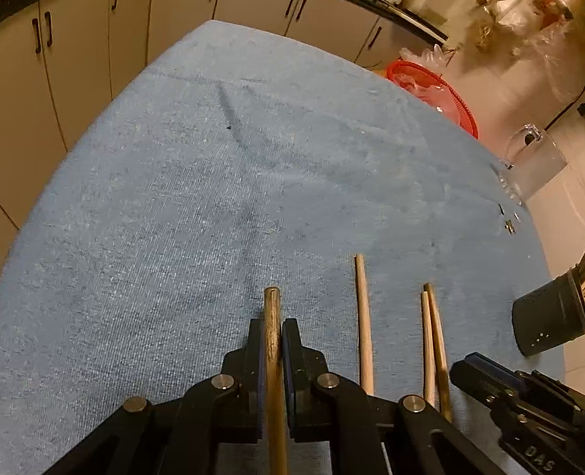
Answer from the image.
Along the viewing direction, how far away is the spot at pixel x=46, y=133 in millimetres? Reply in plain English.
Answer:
The camera is separated from the spot at pixel x=46, y=133 by 644 mm.
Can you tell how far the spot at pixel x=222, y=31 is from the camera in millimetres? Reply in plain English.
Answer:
The spot at pixel x=222, y=31 is at a depth of 319 mm.
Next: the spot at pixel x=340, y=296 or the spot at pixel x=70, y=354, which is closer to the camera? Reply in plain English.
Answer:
Between the spot at pixel x=340, y=296 and the spot at pixel x=70, y=354, the one more in the foreground is the spot at pixel x=70, y=354.
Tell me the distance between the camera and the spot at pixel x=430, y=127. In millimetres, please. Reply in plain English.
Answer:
Relative to the camera, the spot at pixel x=430, y=127 sits at a depth of 371 mm.
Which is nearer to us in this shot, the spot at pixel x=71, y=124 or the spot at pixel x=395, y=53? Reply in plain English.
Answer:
When the spot at pixel x=71, y=124 and the spot at pixel x=395, y=53 are compared by distance to the camera, the closer is the spot at pixel x=71, y=124.
